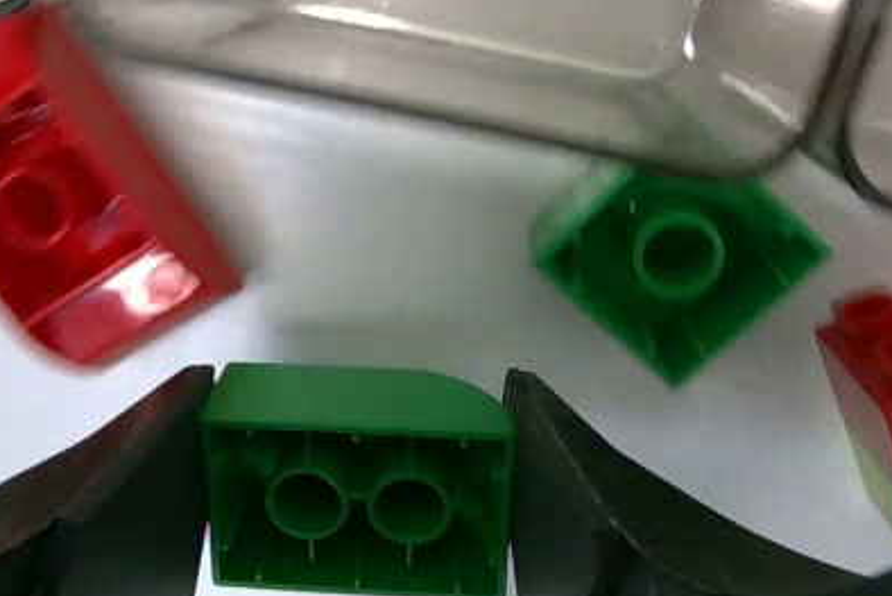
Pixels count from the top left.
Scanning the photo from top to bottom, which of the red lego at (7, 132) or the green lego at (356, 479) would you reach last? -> the green lego
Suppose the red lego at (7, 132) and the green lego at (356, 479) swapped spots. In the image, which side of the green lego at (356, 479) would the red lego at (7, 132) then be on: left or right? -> right
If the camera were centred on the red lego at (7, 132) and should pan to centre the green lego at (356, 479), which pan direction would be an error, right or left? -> left
